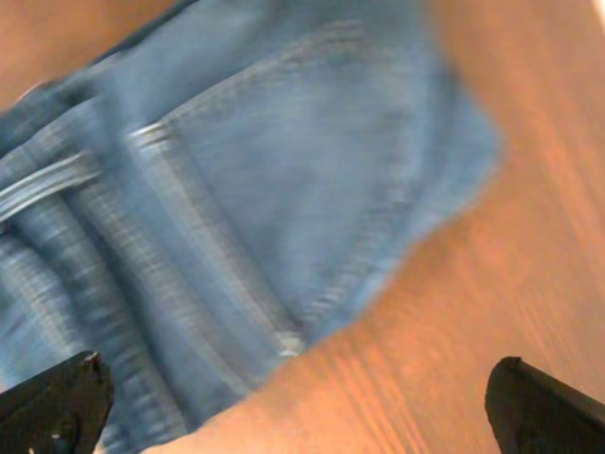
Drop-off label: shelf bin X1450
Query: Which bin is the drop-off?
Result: The drop-off is bin X1450.
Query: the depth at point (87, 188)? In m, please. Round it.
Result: approx. 0.22 metres
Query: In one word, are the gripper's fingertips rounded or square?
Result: Rounded
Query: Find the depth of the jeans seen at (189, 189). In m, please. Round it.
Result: approx. 0.23 metres
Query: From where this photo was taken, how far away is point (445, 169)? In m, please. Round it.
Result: approx. 0.28 metres
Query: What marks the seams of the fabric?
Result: The seams have raised, faded stitching lines.
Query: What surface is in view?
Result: A brown wooden surface
